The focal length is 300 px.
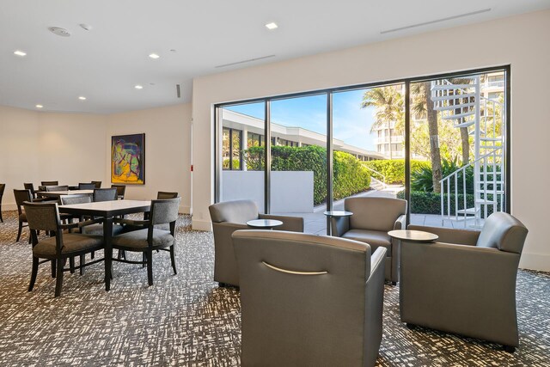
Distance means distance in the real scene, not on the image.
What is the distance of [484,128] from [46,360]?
5800mm

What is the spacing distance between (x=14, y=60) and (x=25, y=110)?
510 centimetres

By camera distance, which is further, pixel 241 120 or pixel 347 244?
pixel 241 120

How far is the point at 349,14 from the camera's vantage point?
3787 mm

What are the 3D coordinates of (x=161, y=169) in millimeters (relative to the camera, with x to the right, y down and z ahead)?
(-3534, -427, 9250)

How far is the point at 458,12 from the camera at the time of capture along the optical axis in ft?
12.3

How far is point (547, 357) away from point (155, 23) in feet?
17.0

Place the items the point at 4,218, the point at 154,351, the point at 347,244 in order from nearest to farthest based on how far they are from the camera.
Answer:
1. the point at 347,244
2. the point at 154,351
3. the point at 4,218

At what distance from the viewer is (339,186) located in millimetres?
5242

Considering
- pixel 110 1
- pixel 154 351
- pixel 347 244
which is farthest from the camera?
pixel 110 1

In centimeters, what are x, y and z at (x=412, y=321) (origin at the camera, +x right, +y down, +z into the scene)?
(104, 105, 227)

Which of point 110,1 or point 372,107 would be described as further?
point 372,107

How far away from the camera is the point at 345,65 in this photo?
4906 millimetres

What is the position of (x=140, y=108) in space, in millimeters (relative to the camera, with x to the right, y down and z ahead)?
(-4276, -2377, 9477)

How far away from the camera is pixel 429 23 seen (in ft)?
13.2

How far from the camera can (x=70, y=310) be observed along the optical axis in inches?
103

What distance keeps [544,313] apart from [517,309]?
19 centimetres

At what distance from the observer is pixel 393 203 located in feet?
12.6

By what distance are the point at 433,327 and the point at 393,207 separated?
1.81 meters

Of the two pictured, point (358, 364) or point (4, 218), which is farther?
point (4, 218)

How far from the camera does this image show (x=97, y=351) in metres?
2.03

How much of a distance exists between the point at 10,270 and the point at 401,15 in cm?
585

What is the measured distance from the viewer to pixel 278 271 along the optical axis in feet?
5.03
